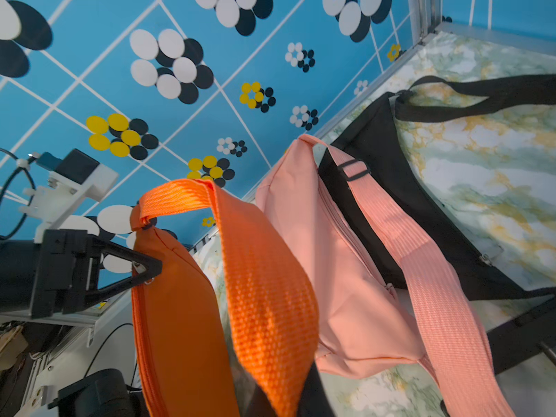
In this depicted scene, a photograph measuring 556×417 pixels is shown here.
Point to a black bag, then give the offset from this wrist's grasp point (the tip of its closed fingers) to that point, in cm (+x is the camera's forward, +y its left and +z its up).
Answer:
[383, 152], offset (27.1, -16.7, 13.2)

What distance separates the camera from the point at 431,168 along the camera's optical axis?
0.32 m

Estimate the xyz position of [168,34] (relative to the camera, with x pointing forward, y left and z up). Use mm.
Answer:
(332, 159, 235)

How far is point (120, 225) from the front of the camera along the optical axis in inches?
19.48

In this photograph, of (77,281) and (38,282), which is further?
(77,281)

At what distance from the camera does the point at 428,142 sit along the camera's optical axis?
0.34 metres

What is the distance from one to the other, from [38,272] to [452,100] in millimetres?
528

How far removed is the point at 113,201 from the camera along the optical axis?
458 mm

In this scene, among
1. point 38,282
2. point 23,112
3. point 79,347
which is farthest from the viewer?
point 79,347

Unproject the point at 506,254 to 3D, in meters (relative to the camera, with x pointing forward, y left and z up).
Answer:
(0.246, -0.241, -0.046)

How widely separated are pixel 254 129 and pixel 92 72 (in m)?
0.26

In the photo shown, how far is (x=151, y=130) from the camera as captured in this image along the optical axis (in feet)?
1.32

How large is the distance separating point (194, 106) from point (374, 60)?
14.66 inches

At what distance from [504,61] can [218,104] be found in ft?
1.48

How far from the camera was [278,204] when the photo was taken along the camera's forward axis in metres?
0.34

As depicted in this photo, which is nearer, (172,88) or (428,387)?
(428,387)

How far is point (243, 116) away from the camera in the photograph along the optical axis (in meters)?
0.45

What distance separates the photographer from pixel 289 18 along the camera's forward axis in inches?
14.84
